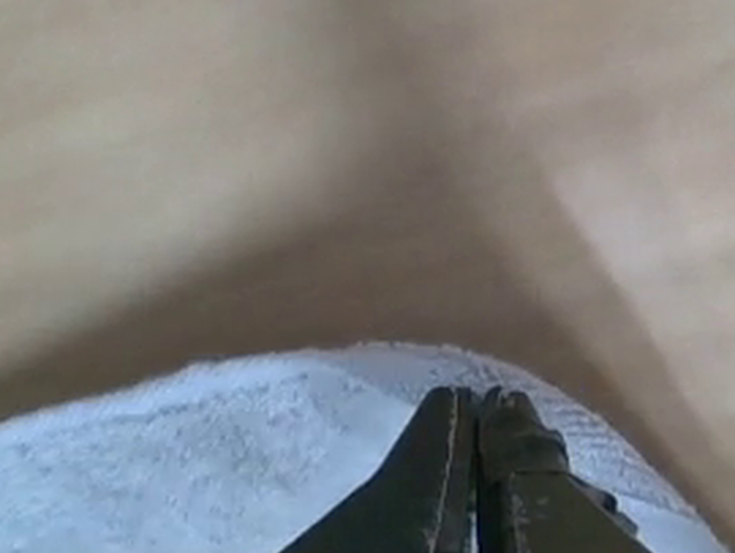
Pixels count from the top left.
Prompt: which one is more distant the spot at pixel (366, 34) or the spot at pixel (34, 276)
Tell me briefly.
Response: The spot at pixel (34, 276).

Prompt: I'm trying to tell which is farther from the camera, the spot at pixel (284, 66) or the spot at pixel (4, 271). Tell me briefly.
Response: Looks like the spot at pixel (4, 271).

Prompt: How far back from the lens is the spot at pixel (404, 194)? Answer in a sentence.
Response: That's 18.6 cm.

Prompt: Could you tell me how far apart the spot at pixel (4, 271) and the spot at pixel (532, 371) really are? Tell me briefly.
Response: Around 10.0 cm.

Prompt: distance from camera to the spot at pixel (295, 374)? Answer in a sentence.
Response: It's 19.7 cm away.

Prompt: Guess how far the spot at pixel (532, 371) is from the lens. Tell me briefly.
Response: Estimated at 20.0 cm.

